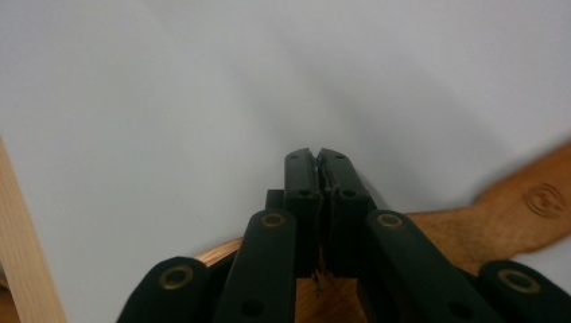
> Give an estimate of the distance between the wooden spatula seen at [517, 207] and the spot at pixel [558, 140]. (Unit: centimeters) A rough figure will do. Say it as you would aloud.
Five centimetres
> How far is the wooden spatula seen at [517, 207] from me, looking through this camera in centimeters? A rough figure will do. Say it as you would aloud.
Nine centimetres
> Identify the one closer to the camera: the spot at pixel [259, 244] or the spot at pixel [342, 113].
The spot at pixel [259, 244]
